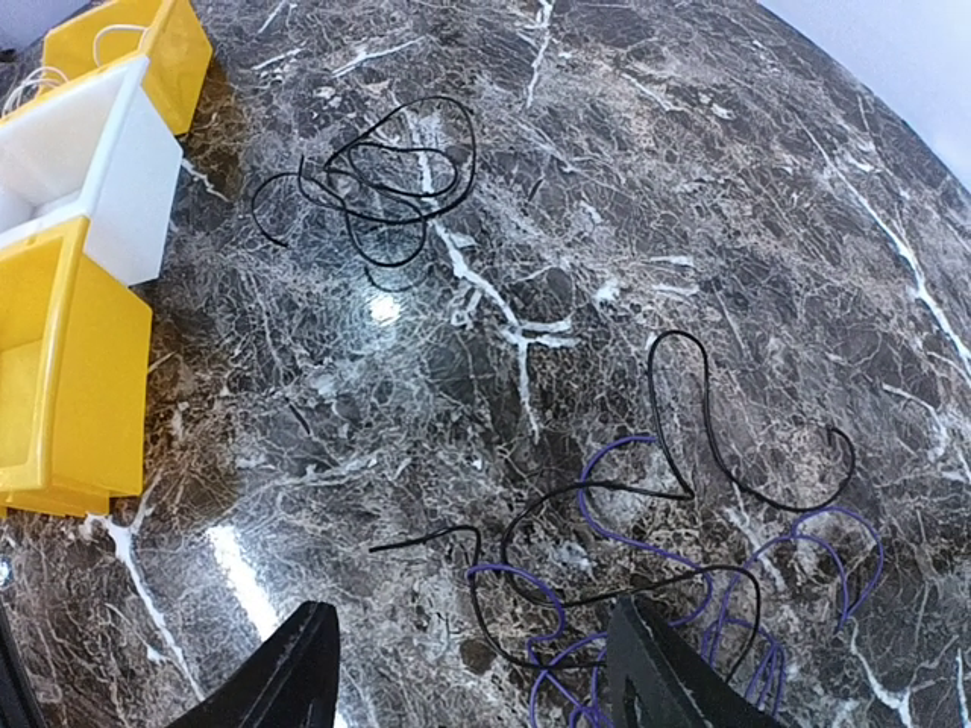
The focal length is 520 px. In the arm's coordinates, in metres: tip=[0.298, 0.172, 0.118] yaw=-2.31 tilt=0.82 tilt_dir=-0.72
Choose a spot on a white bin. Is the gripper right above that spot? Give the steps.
White bin: at (62, 170)
Spot straight below the gripper: (480, 593)
Gap right in the image ≈ -0.284 m
Gap up in the image ≈ 0.238 m
Image right, in the arm's axes = (cos(yaw), sin(yaw)) = (cos(-2.31), sin(-2.31)) = (-0.674, -0.739)
Image up, in the arm's axes = (-sin(yaw), cos(yaw)) = (0.739, -0.674)
Move = gap right × image right + gap up × image up = -0.284 × (-0.674, -0.739) + 0.238 × (0.739, -0.674) = (0.367, 0.049) m
Goal = tip + move = (0.298, 0.172) + (0.367, 0.049) = (0.665, 0.221) m
Length of the move = √(0.367² + 0.049²) = 0.370 m
Lined up (within 0.02 m)? 0.370 ≥ 0.02, so no
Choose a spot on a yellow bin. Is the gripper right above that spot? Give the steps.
Yellow bin: at (76, 332)
Spot straight below the gripper: (480, 593)
Gap right in the image ≈ -0.168 m
Gap up in the image ≈ 0.092 m
Image right, in the arm's axes = (cos(yaw), sin(yaw)) = (cos(-2.31), sin(-2.31)) = (-0.674, -0.739)
Image up, in the arm's axes = (-sin(yaw), cos(yaw)) = (0.739, -0.674)
Move = gap right × image right + gap up × image up = -0.168 × (-0.674, -0.739) + 0.092 × (0.739, -0.674) = (0.181, 0.062) m
Goal = tip + move = (0.298, 0.172) + (0.181, 0.062) = (0.479, 0.234) m
Length of the move = √(0.181² + 0.062²) = 0.191 m
Lined up (within 0.02 m)? 0.191 ≥ 0.02, so no
